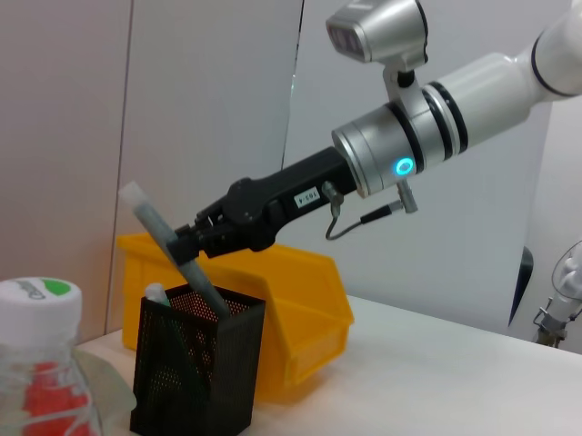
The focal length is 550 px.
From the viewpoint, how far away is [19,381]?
19.9 cm

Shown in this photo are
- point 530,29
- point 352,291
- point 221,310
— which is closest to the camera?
point 221,310

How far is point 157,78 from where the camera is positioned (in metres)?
0.613

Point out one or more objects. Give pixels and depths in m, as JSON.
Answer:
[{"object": "holder", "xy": [195, 362], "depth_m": 0.403}]

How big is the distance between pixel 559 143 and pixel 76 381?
7.770ft

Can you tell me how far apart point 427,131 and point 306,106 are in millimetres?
534

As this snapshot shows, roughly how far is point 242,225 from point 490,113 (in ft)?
0.652

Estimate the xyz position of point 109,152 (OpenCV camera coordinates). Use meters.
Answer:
(-0.179, -0.069, 0.567)

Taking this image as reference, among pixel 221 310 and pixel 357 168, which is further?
pixel 221 310

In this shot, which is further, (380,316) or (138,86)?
(380,316)

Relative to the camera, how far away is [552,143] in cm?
224.9

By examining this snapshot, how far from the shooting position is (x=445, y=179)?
0.858 metres

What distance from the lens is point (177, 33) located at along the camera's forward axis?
0.630 metres

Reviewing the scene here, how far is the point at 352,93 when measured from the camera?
0.890 m

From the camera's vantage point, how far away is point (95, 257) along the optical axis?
22.77 inches

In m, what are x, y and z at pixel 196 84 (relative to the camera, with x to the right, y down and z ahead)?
(-0.108, -0.166, 0.681)

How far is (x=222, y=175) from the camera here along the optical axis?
30.43 inches

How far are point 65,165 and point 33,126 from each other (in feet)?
0.168
